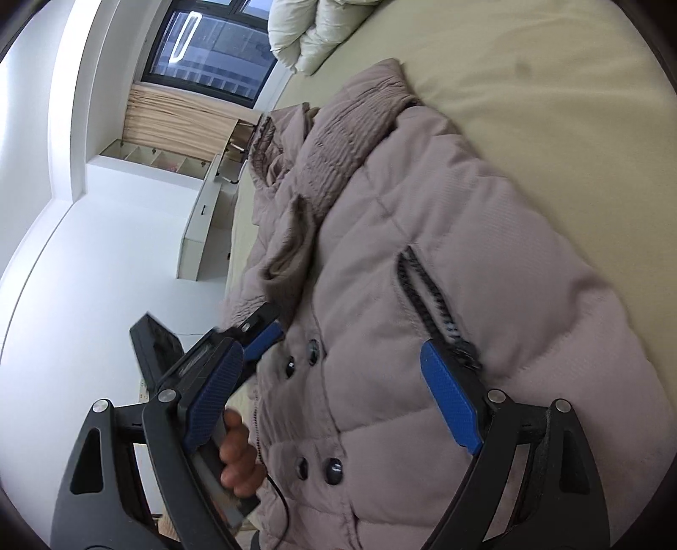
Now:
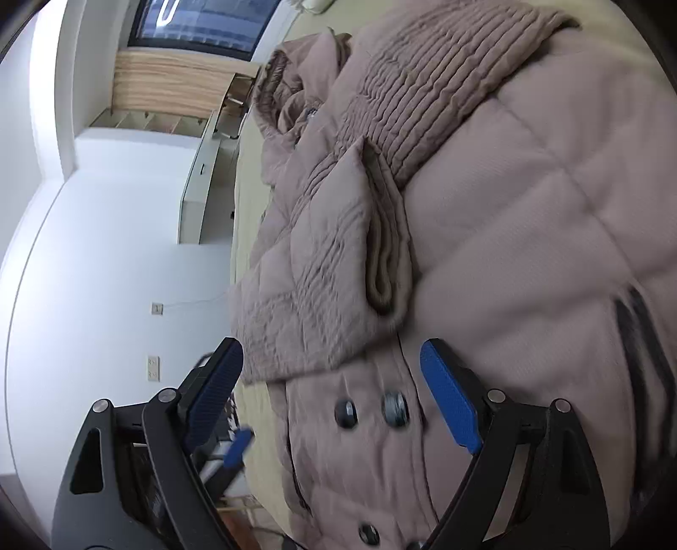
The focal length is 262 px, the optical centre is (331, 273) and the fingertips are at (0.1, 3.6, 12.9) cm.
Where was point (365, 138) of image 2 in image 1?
[300, 195]
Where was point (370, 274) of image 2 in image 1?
[278, 263]
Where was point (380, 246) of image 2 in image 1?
[295, 250]
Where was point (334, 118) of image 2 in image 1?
[296, 178]
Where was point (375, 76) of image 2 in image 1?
[312, 155]
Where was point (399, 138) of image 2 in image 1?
[317, 193]
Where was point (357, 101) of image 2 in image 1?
[305, 170]
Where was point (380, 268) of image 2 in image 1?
[287, 260]
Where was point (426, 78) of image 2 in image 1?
[330, 157]
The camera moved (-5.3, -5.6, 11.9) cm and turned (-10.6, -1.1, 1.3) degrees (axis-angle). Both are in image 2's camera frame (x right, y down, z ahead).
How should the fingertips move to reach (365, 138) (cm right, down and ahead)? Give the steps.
In image 1: (300, 195)
Lens distortion: too large to triangulate
Depth by eye ≈ 16.0 cm
Right of the camera ≈ 2.3 cm
Down from the camera ≈ -9.2 cm
Offset = (right, down, depth) − fingertips = (2.3, -9.2, 16.0) − (0.1, 3.6, 12.9) = (2.2, -12.8, 3.1) cm
Between the fingers? no
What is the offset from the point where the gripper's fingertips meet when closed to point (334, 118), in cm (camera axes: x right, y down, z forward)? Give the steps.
In image 1: (296, 178)
Lens distortion: too large to triangulate
Depth by eye ≈ 21.2 cm
Right of the camera ≈ 0.3 cm
Down from the camera ≈ -14.4 cm
Offset = (right, down, depth) − fingertips = (0.3, -14.4, 21.2) − (0.1, 3.6, 12.9) = (0.2, -18.0, 8.3) cm
Between the fingers? no
